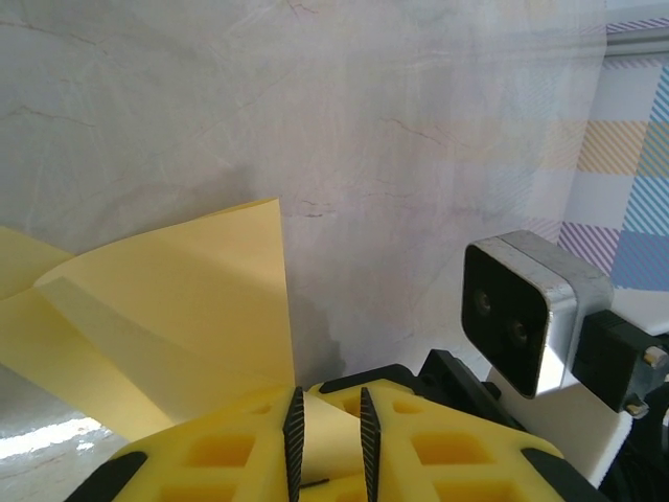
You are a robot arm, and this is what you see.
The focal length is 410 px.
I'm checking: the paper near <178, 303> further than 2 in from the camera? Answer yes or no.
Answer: yes
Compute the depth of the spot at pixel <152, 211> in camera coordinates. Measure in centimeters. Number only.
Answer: 10.0
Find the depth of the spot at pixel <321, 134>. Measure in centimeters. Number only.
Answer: 14.4
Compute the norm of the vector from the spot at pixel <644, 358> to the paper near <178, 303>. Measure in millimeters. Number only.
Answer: 122
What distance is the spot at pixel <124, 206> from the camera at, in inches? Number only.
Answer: 3.7
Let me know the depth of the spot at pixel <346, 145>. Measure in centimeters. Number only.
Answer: 15.6
